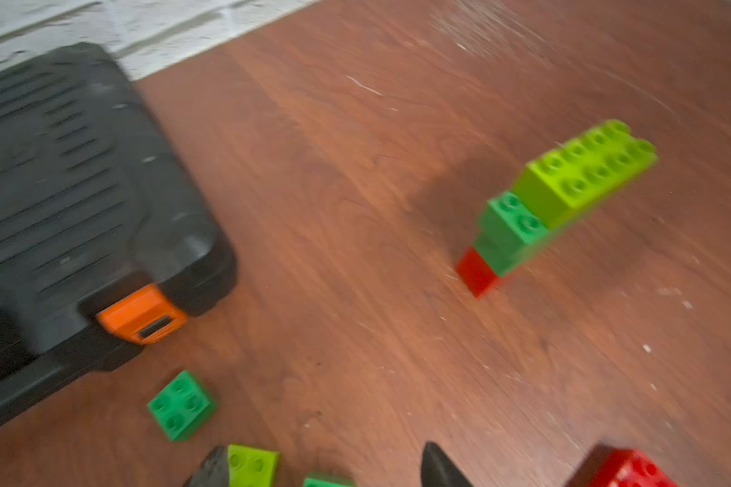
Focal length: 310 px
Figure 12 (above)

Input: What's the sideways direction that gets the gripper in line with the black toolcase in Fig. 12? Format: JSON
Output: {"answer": "left"}
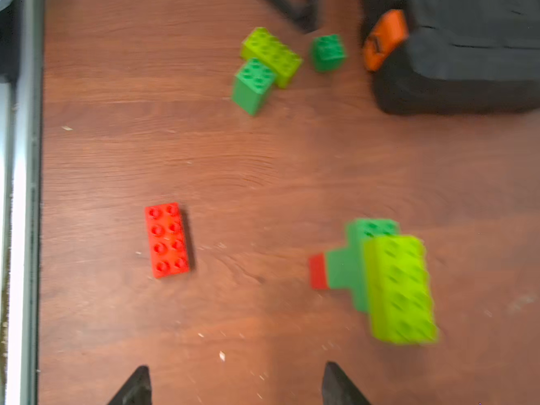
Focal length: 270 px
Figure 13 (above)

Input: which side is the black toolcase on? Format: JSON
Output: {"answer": "right"}
